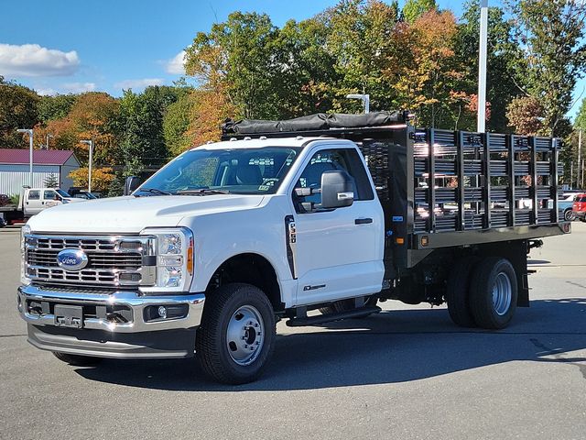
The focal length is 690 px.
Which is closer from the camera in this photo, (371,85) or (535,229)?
(535,229)

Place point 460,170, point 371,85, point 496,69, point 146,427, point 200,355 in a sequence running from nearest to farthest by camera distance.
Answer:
point 146,427, point 200,355, point 460,170, point 371,85, point 496,69

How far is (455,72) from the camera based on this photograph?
158ft

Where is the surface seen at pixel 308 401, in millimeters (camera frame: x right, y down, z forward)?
(125, 1493, 5730)

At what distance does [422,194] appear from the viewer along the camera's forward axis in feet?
26.7

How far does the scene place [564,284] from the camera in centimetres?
1416

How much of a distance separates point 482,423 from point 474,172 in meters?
4.29

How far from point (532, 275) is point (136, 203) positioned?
1182 centimetres

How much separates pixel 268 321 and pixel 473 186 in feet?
12.6

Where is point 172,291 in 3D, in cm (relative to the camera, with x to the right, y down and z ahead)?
(-98, 58, 568)

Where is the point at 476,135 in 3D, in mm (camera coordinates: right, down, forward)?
(2341, -1080, 8852)

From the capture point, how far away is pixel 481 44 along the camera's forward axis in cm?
1762

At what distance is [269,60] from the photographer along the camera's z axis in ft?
160

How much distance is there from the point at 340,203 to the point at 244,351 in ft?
5.54

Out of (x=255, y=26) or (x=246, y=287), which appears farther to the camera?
(x=255, y=26)

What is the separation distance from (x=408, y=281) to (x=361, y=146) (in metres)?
2.01

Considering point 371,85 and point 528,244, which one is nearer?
point 528,244

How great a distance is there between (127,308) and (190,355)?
67 cm

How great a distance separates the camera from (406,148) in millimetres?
7797

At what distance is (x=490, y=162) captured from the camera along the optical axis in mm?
9086

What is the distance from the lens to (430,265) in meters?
9.09

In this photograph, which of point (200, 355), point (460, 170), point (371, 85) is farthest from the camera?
point (371, 85)

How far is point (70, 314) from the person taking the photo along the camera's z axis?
5805mm
